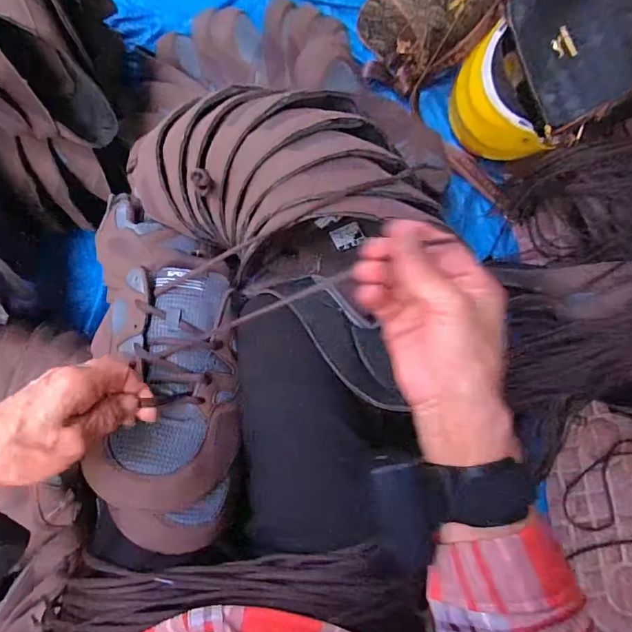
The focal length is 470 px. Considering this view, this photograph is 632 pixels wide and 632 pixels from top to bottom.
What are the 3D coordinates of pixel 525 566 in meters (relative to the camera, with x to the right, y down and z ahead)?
(0.117, 0.143, 0.268)

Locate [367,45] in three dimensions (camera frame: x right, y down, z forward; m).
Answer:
(0.084, -0.483, 0.917)

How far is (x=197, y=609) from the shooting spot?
30.5cm

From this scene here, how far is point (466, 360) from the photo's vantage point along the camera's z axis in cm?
28.1

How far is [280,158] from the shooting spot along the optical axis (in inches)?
16.67

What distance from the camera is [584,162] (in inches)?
31.65

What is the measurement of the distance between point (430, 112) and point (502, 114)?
0.163 metres

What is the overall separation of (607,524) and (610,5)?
31.77 inches

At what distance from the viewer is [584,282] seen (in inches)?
29.57

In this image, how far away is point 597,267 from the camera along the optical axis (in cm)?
74.7

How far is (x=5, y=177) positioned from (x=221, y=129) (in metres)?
0.359

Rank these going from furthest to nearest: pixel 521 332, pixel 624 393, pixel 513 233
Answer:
1. pixel 513 233
2. pixel 521 332
3. pixel 624 393

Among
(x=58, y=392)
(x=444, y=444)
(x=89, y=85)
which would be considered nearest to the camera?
(x=58, y=392)

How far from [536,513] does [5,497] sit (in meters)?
0.554

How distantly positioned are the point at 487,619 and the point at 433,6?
0.904 metres

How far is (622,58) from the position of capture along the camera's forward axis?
75.0 centimetres

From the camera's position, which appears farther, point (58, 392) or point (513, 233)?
point (513, 233)

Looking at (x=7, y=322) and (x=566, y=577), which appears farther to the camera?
(x=7, y=322)

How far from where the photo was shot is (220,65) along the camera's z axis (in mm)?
792

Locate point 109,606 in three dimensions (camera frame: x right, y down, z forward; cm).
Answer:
(-15.8, 22.3, 32.2)

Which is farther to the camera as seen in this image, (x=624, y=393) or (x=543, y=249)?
(x=543, y=249)

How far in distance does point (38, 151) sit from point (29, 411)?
1.711 feet

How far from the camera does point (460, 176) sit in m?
0.906
